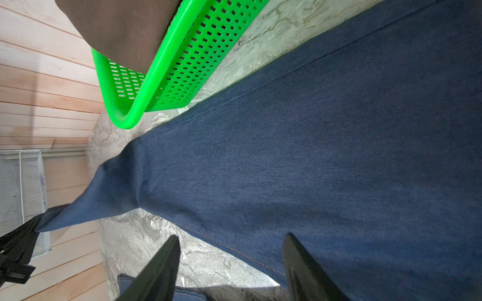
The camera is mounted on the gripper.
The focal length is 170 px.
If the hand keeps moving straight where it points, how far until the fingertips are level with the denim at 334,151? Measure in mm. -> 68 mm more.
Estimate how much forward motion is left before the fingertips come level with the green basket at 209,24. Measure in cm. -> It's 12.1 cm.
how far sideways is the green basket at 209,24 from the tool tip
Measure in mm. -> Best guess: 15 mm to the left.
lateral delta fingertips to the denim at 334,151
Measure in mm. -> Close to 93 mm to the right.
